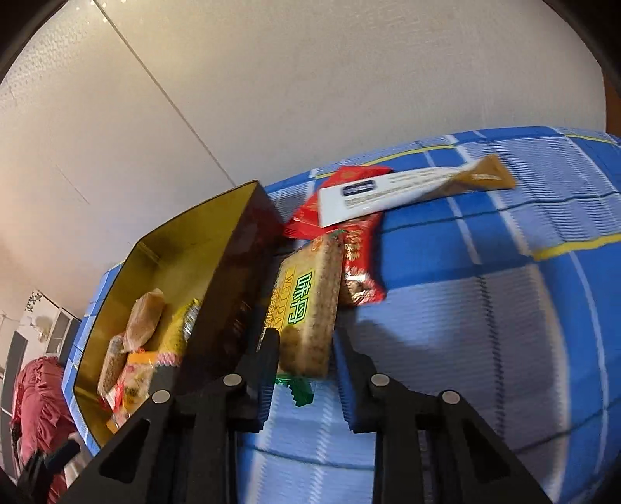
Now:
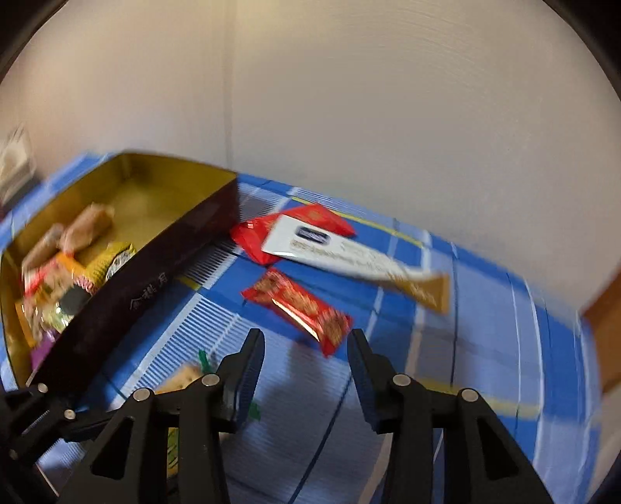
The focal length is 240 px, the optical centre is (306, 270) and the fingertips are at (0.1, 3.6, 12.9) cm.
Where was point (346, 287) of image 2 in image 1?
[420, 212]
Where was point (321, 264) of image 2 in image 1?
[385, 204]
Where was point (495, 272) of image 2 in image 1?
[524, 133]
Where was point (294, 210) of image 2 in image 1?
[327, 182]
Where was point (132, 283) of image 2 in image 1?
[215, 328]
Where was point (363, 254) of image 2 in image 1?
[414, 175]
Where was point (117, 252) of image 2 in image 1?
[184, 312]
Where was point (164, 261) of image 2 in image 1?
[236, 292]
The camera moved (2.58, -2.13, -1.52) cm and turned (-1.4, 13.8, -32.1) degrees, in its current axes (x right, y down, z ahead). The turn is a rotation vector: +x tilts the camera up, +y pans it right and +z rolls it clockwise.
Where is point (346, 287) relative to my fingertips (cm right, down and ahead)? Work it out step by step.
Match in image 1: (420, 212)
Lens distortion: significant, but it mostly cancels in the depth
Corrected for the turn = (420, 212) rotated by (1.4, -13.8, 32.1) degrees = (371, 260)
Shift in y = 260 - 287 = -27 px
Pixels from centre = 260 - 270 = -10 px
Depth = (focal length * move down - pixels from centre * move ahead) / shift = (240 * (-2.13) - (-10) * (-1.52)) / (-27) = (-511.2 - 15.2) / (-27) = -526.4 / (-27) = 19.5 cm
Right of the camera = (x - centre x) * depth / focal length = (346 - 306) * 19.5 / 240 = 3.2 cm
Down from the camera = (y - centre y) * depth / focal length = (287 - 270) * 19.5 / 240 = 1.4 cm
From the fingertips = (right, down, depth) - fingertips = (3.2, 1.4, 19.5) - (0.1, 3.6, 12.9) = (3.1, -2.2, 6.6) cm
If I closed now, would that point be between the fingertips? no
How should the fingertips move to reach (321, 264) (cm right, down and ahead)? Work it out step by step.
Match in image 1: (385, 204)
Lens distortion: too large to triangulate
Estimated depth ~ 19.9 cm
Right of the camera = (x - centre x) * depth / focal length = (321 - 306) * 19.9 / 240 = 1.2 cm
Down from the camera = (y - centre y) * depth / focal length = (264 - 270) * 19.9 / 240 = -0.5 cm
From the fingertips = (right, down, depth) - fingertips = (1.2, -0.5, 19.9) - (0.1, 3.6, 12.9) = (1.1, -4.1, 7.0) cm
If I closed now, would that point be between the fingertips? no
